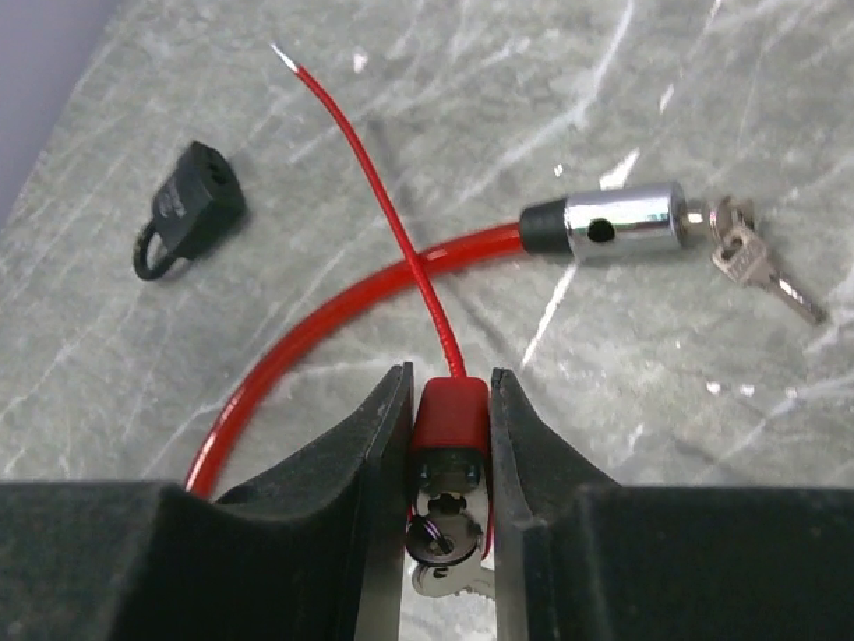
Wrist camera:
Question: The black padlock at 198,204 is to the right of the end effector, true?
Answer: nope

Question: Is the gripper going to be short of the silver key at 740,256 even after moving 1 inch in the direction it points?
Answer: yep

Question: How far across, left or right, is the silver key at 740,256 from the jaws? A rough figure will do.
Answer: right by 4 inches

